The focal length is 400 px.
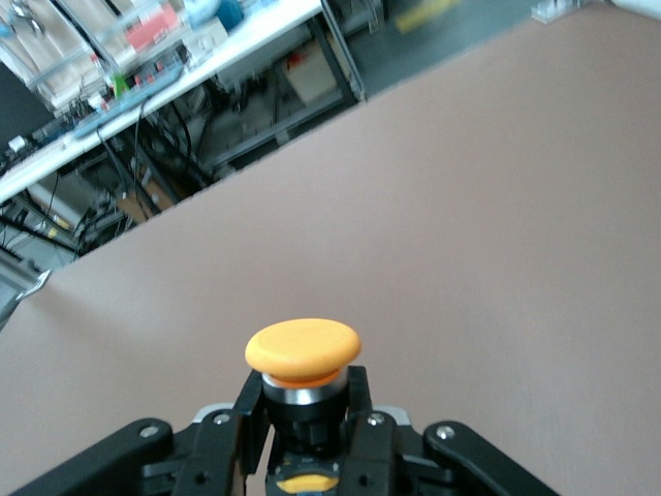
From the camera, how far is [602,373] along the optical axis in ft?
0.874

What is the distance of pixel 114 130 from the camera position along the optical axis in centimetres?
173.7

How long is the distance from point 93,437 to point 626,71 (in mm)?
733

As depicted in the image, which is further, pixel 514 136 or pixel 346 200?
pixel 346 200

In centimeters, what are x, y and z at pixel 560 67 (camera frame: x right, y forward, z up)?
(28.7, 50.3, 23.4)

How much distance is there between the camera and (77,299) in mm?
711

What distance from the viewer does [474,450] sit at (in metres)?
0.103

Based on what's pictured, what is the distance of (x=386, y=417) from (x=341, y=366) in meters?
0.021

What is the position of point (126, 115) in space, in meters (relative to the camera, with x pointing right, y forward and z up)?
(-0.914, 1.753, 0.605)

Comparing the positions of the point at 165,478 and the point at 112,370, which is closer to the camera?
the point at 165,478

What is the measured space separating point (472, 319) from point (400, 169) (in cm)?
24.7

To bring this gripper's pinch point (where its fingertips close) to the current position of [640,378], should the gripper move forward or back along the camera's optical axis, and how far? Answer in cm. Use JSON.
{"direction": "forward", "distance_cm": 9.0}

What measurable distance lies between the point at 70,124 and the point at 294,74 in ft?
4.243

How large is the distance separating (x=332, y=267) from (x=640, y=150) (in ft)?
1.050

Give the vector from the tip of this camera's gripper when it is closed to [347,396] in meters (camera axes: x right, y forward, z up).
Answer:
(0.015, -0.030, 0.014)

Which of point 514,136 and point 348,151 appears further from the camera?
point 348,151

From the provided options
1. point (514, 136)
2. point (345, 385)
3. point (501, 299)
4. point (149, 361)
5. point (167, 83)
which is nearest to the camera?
point (345, 385)

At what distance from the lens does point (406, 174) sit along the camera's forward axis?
50.7 centimetres

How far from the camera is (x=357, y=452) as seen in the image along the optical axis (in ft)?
0.315

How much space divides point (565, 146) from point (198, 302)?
0.473 meters

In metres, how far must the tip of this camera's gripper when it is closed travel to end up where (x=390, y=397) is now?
0.179

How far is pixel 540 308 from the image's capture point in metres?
0.315

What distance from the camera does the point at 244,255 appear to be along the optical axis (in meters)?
0.556

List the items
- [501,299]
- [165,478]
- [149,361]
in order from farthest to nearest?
[149,361] > [501,299] > [165,478]

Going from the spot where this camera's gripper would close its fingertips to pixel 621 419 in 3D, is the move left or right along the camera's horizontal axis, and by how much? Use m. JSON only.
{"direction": "right", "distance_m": 0.189}

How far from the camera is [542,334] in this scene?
30.1 centimetres

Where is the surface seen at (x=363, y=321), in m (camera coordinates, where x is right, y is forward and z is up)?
(0.028, 0.387, -0.067)
